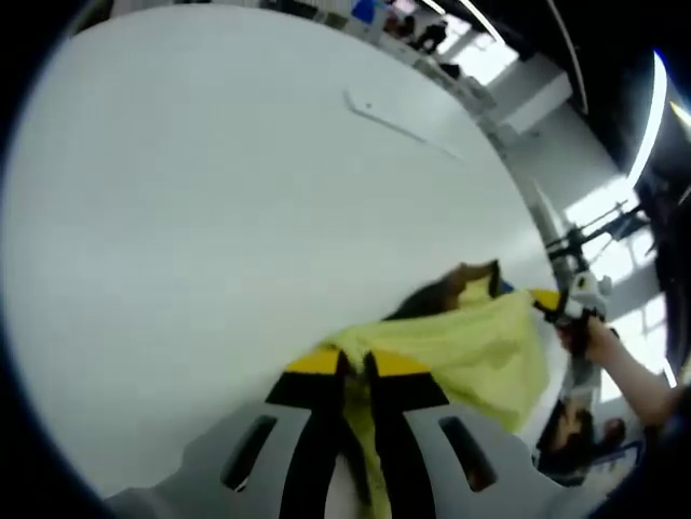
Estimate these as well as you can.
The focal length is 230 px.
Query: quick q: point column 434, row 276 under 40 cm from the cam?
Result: Yes
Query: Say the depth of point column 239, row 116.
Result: 15.7 cm
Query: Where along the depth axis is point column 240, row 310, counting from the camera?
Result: 10.9 cm
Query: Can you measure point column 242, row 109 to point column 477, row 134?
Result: 79.1 cm
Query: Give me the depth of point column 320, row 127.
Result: 20.4 cm
